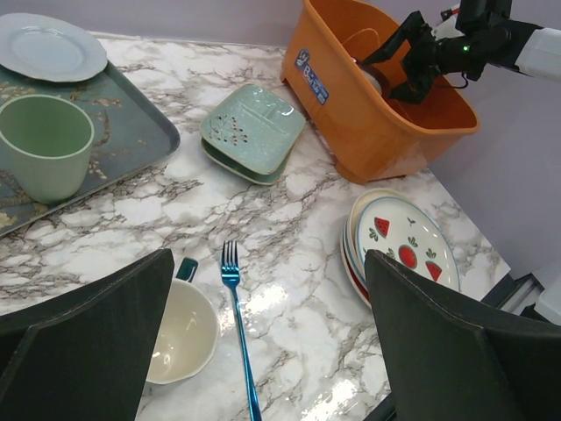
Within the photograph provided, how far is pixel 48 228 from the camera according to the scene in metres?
0.381

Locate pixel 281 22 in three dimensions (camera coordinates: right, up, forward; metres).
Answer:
(-0.002, 0.442, 0.783)

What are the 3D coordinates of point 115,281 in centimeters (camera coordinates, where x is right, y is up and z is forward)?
(-5.1, -2.1, 10.5)

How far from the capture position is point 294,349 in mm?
427

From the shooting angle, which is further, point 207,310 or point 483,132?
point 483,132

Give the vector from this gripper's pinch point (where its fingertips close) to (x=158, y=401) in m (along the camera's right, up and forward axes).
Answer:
(-0.117, -0.166, 0.188)

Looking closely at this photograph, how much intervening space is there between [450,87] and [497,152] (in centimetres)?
17.9

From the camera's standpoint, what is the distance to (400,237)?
0.546m

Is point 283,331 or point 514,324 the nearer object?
point 514,324

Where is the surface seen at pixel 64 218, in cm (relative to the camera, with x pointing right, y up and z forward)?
(-25.3, -0.5, 39.3)

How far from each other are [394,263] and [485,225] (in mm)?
786

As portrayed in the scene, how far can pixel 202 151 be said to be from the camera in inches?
21.29

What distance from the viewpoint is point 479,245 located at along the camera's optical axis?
728mm

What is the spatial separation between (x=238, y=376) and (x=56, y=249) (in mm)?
245

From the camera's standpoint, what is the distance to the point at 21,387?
0.213 feet

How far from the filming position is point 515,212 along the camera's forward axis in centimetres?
73.2

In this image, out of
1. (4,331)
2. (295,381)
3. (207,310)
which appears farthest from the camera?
(295,381)

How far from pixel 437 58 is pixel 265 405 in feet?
1.962

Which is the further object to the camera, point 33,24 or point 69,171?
point 33,24

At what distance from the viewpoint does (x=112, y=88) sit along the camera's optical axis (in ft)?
1.722

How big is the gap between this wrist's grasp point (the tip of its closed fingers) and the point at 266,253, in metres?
0.339

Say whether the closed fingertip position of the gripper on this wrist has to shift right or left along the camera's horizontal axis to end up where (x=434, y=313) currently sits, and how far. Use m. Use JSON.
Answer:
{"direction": "right", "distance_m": 0.043}

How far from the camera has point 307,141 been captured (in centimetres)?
66.8

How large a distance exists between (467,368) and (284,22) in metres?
0.863

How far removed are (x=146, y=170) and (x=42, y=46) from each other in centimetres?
24.6

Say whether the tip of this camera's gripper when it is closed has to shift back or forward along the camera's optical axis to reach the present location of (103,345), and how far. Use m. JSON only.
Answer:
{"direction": "back", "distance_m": 0.056}

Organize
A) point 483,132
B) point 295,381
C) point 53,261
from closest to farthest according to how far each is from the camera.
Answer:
point 53,261
point 295,381
point 483,132
